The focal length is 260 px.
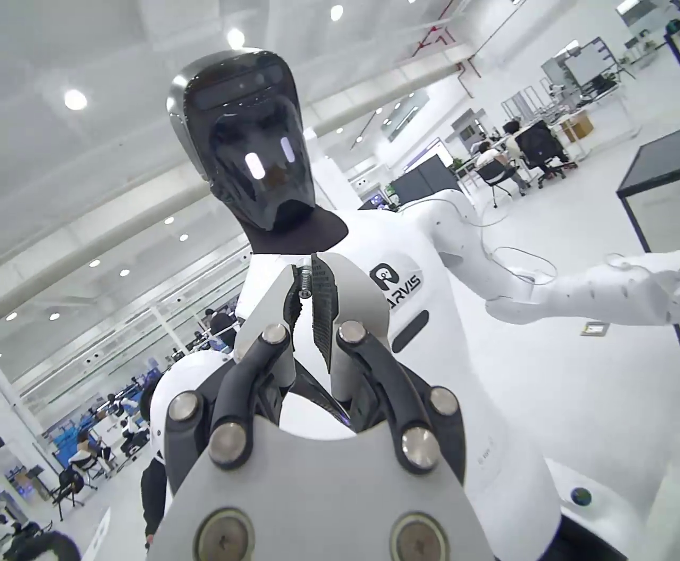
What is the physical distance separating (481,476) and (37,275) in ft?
19.113

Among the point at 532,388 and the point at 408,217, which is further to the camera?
the point at 532,388

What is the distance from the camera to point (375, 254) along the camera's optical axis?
0.312m

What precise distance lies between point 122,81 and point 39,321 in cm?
521.8

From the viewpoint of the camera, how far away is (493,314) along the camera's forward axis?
0.568 m

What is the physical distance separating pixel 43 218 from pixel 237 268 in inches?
143.16

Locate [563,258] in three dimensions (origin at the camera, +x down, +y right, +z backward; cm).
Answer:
(-12.0, 232.6, -226.2)

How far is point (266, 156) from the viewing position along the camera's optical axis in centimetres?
32.4

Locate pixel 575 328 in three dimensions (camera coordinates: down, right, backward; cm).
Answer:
(34.4, 154.6, -141.5)

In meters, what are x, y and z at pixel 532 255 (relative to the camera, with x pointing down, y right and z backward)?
(-0.181, 2.364, -2.700)

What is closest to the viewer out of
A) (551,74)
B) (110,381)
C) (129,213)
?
(129,213)

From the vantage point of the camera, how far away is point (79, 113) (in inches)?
112.97

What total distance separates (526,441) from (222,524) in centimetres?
53.3

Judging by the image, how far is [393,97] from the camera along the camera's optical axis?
5.840 meters

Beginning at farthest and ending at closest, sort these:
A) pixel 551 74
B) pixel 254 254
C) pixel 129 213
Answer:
pixel 551 74 > pixel 129 213 > pixel 254 254

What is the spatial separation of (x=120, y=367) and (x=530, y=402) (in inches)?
303.17

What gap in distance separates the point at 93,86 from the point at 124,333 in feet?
17.675

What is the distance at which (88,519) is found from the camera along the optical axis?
346.9cm

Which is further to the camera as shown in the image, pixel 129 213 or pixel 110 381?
pixel 110 381

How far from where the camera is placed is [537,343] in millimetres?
1516

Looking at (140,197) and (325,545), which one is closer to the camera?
(325,545)

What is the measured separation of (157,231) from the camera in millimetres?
5297

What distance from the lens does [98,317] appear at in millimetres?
5881
